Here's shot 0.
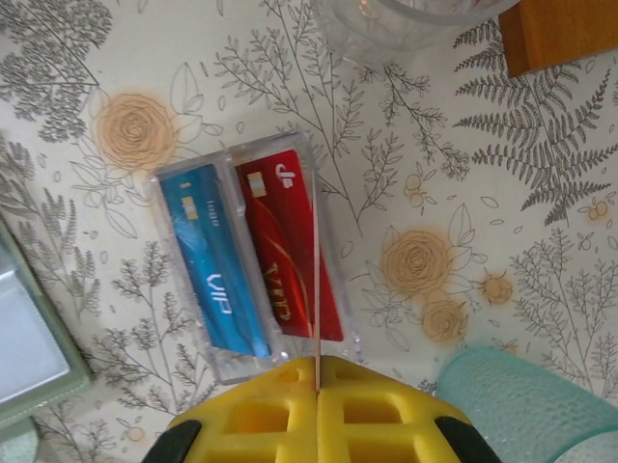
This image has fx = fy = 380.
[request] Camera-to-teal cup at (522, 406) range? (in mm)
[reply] ~166 mm
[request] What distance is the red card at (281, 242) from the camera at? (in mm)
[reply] ~169 mm
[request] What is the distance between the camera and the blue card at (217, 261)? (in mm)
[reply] ~175 mm
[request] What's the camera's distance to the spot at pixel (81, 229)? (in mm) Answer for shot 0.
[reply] ~200 mm
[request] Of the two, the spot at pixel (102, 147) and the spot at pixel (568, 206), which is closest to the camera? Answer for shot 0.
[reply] the spot at pixel (102, 147)
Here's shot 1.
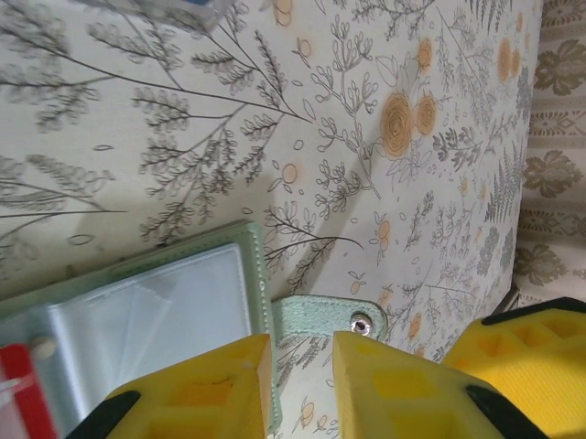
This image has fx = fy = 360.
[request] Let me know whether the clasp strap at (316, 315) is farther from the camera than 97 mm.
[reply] yes
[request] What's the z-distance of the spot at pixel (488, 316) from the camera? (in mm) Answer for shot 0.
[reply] ~237 mm
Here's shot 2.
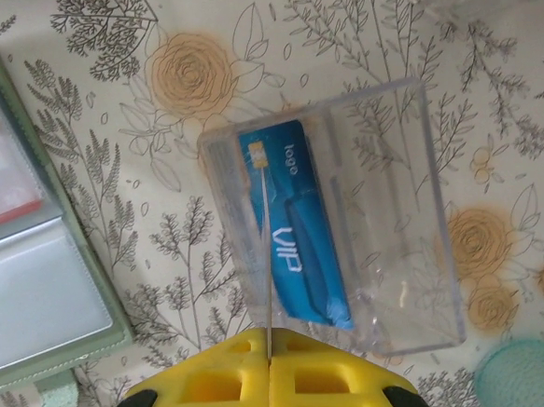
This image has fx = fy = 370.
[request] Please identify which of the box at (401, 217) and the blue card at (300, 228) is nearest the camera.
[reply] the blue card
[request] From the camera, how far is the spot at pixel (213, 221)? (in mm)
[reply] ~187 mm
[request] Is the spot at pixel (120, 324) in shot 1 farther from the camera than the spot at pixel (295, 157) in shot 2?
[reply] no
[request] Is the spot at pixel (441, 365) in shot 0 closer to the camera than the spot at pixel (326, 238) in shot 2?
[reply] no
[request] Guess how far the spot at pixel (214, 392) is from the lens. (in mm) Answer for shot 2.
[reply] ~71 mm
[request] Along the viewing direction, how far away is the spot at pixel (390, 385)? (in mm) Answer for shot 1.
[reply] ~72 mm
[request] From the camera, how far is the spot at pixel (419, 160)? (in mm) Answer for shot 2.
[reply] ~191 mm
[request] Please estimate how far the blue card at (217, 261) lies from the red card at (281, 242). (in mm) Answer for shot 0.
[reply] ~32 mm
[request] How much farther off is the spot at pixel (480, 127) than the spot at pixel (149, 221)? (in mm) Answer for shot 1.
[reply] ~212 mm
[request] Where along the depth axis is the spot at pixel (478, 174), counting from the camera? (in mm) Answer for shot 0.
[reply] ~223 mm
